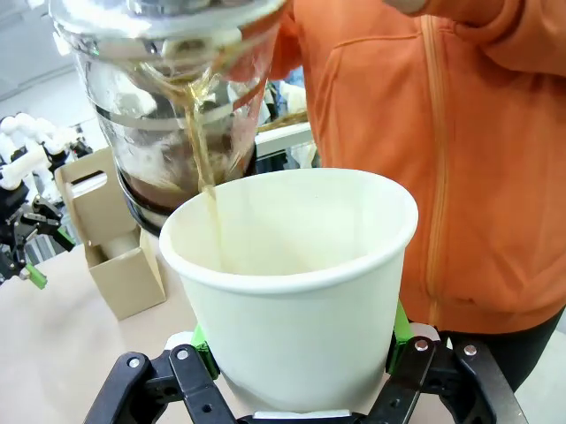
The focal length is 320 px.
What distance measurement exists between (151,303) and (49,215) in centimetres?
22.2

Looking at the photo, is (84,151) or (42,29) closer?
(84,151)

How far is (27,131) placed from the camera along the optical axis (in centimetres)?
159.9

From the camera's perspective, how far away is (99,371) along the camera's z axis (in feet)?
1.02

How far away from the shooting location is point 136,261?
39.2cm

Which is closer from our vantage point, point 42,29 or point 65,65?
point 42,29

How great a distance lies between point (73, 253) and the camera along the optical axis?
2.224 feet

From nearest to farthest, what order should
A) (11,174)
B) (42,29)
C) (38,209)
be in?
(11,174) < (38,209) < (42,29)

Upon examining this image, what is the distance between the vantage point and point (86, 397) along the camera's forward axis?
27.1 centimetres

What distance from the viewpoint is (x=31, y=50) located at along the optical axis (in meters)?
2.83

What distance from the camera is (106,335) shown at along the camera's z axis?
373 mm

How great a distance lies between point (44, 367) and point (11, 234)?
0.617ft

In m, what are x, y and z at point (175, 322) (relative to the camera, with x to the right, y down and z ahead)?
(-0.138, 0.133, 0.381)

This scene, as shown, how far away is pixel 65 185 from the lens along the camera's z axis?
1.292 feet

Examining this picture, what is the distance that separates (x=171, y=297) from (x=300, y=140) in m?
1.41

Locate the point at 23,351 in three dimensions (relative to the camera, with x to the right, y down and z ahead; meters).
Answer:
(-0.409, 0.208, 0.353)

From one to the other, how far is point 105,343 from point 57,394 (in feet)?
0.34

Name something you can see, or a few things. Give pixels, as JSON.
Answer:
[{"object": "jug", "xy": [169, 79]}]
